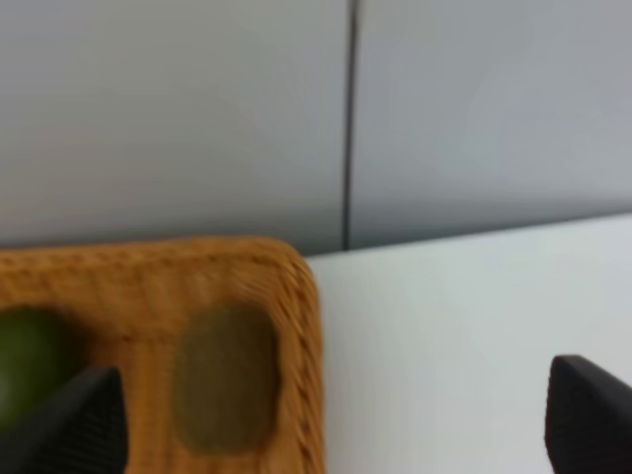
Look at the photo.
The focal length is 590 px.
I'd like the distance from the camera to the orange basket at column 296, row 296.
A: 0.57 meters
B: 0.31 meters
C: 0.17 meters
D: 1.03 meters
B
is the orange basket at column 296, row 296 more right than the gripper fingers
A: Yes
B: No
B
